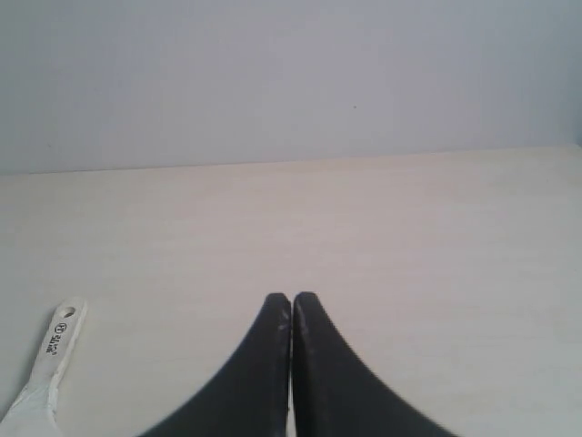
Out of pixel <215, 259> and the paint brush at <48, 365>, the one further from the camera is pixel <215, 259>.
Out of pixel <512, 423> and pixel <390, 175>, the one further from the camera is pixel <390, 175>.
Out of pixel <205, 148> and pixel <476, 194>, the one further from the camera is pixel <205, 148>.
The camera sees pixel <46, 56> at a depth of 61.5 centimetres.
